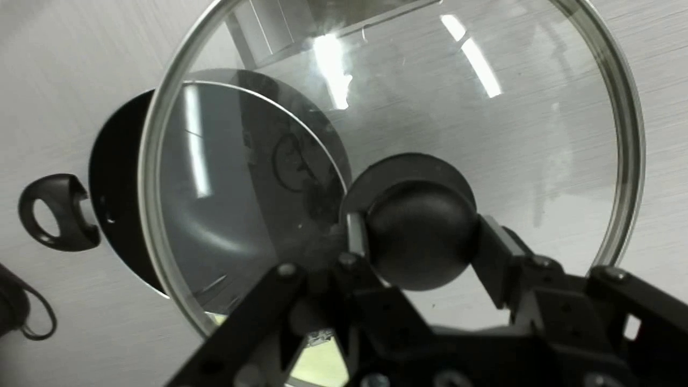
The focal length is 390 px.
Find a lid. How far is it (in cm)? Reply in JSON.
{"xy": [543, 90], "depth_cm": 39.9}
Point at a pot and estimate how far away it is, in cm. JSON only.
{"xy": [276, 179], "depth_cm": 20.6}
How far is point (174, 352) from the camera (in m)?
0.596
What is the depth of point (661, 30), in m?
0.365
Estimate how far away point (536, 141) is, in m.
0.420
